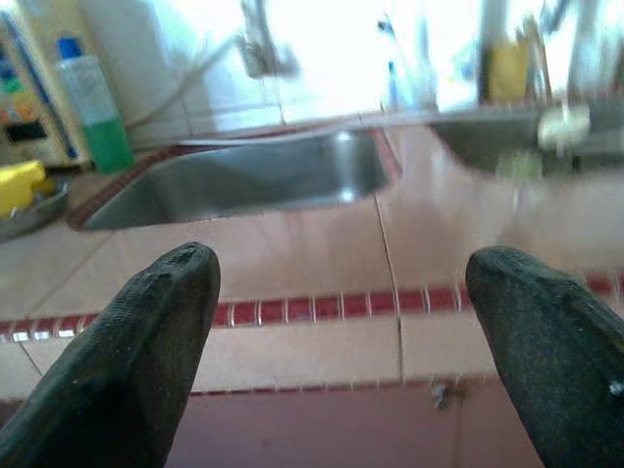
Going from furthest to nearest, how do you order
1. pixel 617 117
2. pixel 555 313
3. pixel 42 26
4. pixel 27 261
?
pixel 617 117 → pixel 42 26 → pixel 27 261 → pixel 555 313

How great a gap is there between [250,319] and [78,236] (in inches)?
10.56

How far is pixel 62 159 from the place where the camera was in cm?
62.2

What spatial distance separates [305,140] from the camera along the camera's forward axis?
2.225 ft

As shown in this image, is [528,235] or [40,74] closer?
[528,235]

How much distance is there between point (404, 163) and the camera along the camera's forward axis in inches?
18.46

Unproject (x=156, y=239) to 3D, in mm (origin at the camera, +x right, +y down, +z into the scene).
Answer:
(-154, 6, 387)

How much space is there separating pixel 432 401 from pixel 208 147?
0.55 metres

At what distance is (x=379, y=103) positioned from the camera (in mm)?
730

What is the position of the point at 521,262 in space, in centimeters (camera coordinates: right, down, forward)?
(4.6, 0.6, 8.5)

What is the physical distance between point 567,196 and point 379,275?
191 mm

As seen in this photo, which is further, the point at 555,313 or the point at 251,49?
the point at 251,49

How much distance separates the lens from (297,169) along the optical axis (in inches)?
27.73

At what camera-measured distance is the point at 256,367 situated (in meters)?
0.29

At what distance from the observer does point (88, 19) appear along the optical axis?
0.68m

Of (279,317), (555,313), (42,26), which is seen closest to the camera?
(555,313)

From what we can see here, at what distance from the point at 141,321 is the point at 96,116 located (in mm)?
627

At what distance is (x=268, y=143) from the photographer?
0.68 metres

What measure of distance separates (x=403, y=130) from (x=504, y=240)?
0.34 metres

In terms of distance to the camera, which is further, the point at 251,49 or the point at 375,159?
the point at 251,49

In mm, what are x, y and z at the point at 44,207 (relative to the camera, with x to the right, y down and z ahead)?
(-310, -31, 450)

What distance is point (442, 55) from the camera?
0.62m

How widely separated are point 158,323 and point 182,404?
0.02 m
